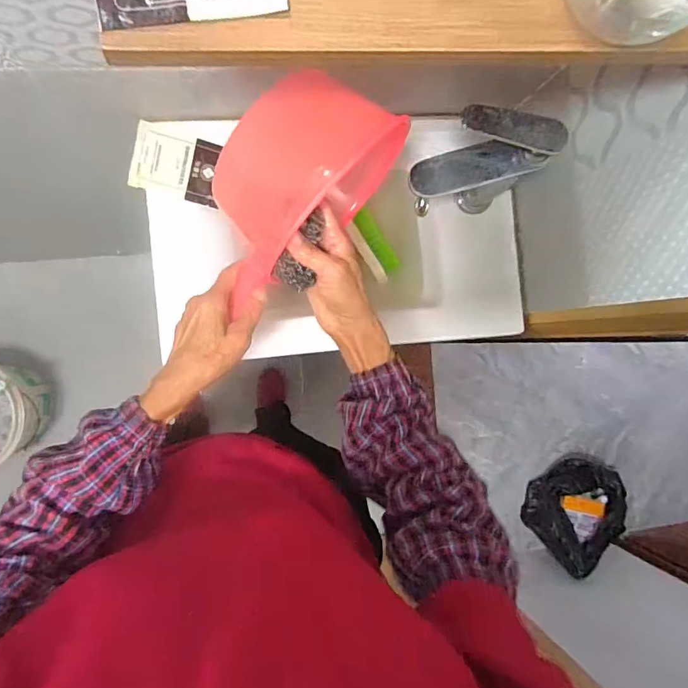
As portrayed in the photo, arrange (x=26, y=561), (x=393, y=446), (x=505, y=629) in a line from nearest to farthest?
1. (x=26, y=561)
2. (x=505, y=629)
3. (x=393, y=446)

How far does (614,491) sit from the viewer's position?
1377 millimetres

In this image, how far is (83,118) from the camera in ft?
4.328

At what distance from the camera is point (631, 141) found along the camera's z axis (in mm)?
472

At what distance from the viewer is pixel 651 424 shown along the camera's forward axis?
155.2cm

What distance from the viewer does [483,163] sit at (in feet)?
1.623

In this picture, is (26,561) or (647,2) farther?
(26,561)

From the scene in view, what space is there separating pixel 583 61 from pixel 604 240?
197 mm

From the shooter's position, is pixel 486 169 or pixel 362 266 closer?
pixel 486 169

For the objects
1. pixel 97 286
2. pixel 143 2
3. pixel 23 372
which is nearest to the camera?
pixel 143 2

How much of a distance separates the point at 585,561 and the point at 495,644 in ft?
3.780

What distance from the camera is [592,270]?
0.538m

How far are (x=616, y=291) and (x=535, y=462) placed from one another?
3.552 feet

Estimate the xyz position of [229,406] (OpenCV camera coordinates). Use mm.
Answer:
(-351, 186, 1346)

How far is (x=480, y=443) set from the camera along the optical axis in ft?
4.693

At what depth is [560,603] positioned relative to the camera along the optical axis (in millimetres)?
1323

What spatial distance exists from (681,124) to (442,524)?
40.3 cm

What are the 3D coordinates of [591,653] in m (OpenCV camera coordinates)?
(0.629, 0.797, 1.254)

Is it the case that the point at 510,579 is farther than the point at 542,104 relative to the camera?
No

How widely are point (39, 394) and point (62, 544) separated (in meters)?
0.989

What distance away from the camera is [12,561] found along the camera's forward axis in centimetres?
30.1

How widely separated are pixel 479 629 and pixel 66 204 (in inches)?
67.09

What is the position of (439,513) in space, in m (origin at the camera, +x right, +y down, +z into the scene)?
(0.076, 0.140, 0.387)
